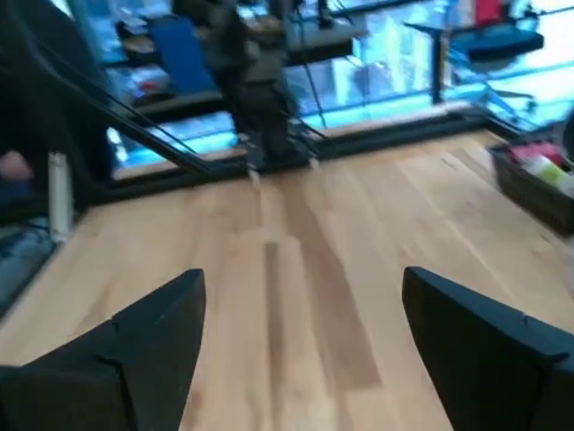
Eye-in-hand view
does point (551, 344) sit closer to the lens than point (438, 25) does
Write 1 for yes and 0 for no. 1
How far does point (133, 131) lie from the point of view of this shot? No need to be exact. I'd say 628 mm.
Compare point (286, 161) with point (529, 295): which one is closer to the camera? Point (529, 295) is in front.
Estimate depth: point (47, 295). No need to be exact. It's about 472 mm away.
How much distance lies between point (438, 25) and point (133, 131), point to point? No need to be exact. About 2250 mm, straight-line.
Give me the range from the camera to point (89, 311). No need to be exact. The camera is 431 mm from point (89, 311).
